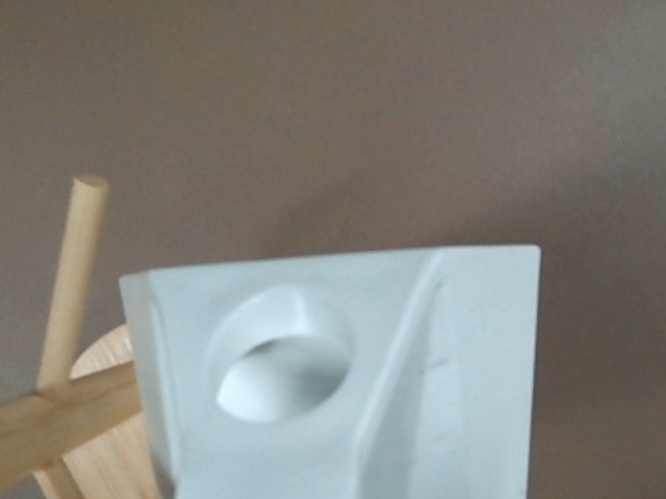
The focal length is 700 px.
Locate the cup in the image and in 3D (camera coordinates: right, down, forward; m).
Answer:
[351,482], at (0.003, 0.037, 0.109)

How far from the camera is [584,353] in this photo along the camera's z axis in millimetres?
375

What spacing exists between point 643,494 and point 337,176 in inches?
9.80

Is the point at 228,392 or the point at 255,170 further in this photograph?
the point at 255,170

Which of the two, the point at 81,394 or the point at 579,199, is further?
the point at 579,199

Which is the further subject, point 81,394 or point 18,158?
point 18,158

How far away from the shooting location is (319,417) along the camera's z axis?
0.121m

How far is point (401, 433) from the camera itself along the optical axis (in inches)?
4.99

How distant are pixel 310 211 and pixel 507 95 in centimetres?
12.6

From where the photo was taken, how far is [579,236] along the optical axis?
0.380 meters

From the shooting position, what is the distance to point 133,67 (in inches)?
15.29

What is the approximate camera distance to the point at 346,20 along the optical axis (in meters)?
0.389

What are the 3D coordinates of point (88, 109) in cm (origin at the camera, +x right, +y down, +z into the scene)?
(-12.8, -7.3, 38.7)

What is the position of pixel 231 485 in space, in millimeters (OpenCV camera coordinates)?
(-16, 38, 111)

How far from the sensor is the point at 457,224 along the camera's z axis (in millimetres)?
381

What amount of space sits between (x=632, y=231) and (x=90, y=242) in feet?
0.956

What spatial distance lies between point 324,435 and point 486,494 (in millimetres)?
47

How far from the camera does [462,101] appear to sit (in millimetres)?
385
